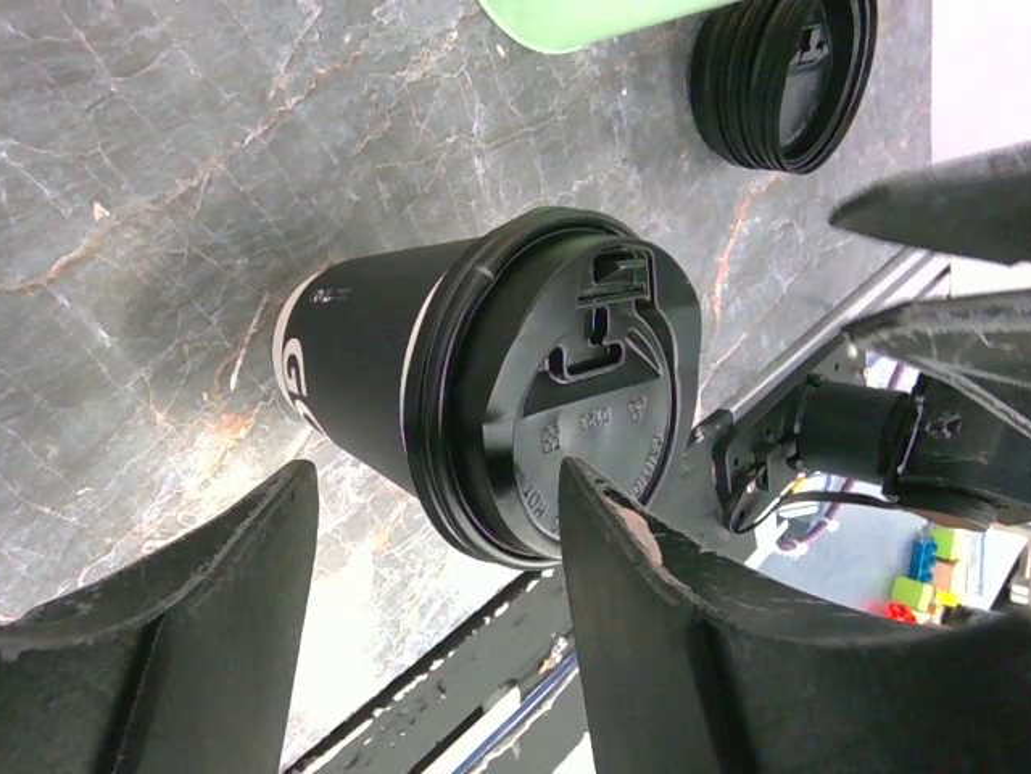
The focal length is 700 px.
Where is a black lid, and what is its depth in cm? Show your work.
Pixel: (559, 386)
Edges: (540, 565), (579, 212)
Span in the image = √((579 - 540)² + (565 - 212)²) = 355 px
Real span ≈ 8.2 cm
Distance = focal length · real span / span in the image = 700 · 8.2 / 355 = 16.2 cm
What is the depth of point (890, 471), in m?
0.42
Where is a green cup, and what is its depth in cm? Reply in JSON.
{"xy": [545, 36], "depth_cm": 27.7}
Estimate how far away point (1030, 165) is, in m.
0.13
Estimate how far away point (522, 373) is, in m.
0.14
